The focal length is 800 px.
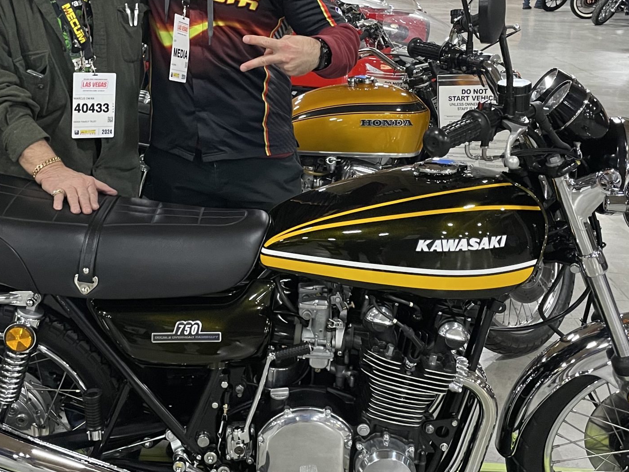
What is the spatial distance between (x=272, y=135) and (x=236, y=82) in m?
0.19

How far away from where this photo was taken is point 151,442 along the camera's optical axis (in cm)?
197

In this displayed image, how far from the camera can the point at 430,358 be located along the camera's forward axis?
6.09 feet

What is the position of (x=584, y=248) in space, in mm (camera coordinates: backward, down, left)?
(-1883, 25, -613)

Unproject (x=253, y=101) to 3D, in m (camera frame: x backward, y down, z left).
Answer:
(-2.23, -0.38, 0.17)

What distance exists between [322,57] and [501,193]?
58 centimetres

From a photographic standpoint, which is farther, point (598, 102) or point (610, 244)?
point (610, 244)

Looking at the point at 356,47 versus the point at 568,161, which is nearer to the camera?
the point at 568,161

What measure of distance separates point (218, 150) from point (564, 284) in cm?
167

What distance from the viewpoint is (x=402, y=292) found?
1830 millimetres

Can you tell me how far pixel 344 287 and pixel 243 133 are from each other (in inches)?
24.1

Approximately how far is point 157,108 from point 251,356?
806mm

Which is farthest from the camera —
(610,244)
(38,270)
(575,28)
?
(575,28)

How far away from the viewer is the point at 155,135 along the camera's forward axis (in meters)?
2.29

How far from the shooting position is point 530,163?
1.87 meters

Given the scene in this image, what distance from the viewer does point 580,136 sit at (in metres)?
1.88

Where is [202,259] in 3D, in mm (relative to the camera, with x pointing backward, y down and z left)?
(-1723, 49, 242)

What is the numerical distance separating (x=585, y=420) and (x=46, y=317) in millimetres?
1443

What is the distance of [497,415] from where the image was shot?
1951 millimetres

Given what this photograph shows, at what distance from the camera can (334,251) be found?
177 cm

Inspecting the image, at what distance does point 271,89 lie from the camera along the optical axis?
2254mm

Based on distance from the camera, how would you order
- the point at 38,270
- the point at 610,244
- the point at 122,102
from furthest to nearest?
1. the point at 610,244
2. the point at 122,102
3. the point at 38,270

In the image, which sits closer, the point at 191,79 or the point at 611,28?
the point at 191,79
